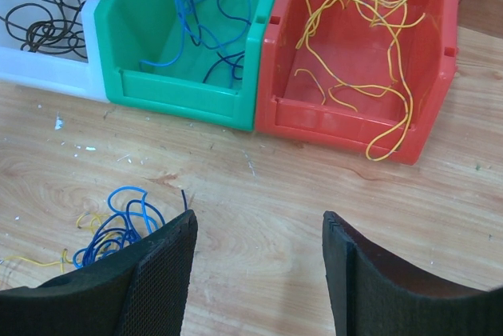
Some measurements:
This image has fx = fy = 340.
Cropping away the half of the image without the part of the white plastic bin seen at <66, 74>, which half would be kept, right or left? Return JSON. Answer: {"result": "left"}
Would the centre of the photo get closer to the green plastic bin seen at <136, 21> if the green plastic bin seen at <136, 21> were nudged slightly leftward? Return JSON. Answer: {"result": "no"}
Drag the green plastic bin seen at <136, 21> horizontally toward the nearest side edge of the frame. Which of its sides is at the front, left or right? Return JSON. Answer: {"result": "left"}
